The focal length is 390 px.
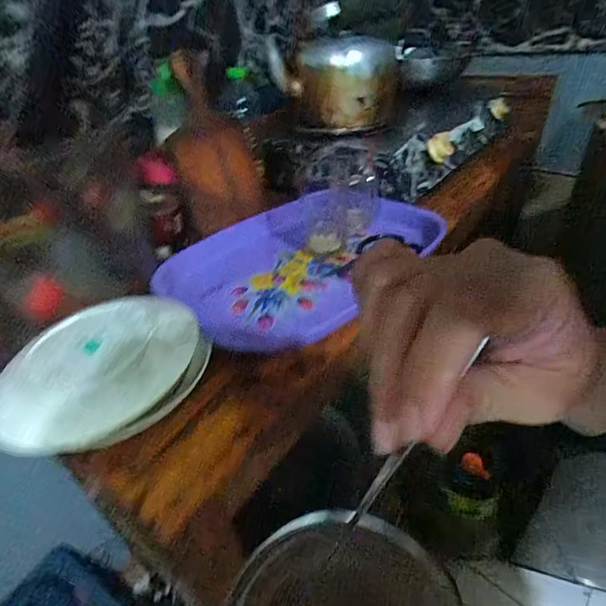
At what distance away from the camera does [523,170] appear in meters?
1.072

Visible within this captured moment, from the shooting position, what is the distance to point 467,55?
108.8 centimetres

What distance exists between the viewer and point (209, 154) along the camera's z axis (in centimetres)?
66.5

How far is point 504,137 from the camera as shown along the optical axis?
998 millimetres

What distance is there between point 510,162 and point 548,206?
252 millimetres

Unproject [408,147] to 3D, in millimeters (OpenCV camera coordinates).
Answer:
(188, -279, 698)

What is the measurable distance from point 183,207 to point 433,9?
122.6cm

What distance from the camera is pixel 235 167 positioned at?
69.9 cm

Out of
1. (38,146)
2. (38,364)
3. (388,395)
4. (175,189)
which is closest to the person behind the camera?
(388,395)

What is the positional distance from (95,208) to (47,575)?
0.741 meters

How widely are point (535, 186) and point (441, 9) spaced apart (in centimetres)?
72.6

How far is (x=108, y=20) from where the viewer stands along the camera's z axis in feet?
1.965

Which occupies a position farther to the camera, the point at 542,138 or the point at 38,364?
the point at 542,138

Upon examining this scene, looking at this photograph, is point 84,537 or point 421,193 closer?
point 421,193

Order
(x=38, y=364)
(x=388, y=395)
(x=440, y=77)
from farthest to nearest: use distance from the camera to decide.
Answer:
(x=440, y=77)
(x=38, y=364)
(x=388, y=395)

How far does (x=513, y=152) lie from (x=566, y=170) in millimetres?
191

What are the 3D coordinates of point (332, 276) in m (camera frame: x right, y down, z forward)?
(0.042, -0.037, 0.551)

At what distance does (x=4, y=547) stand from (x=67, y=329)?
66.1 cm

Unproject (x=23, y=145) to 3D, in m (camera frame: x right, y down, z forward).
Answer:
(-0.364, -0.205, 0.506)

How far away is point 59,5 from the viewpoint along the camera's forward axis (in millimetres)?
559

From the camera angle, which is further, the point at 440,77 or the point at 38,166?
the point at 440,77

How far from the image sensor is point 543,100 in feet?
3.600

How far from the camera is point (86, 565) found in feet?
2.646
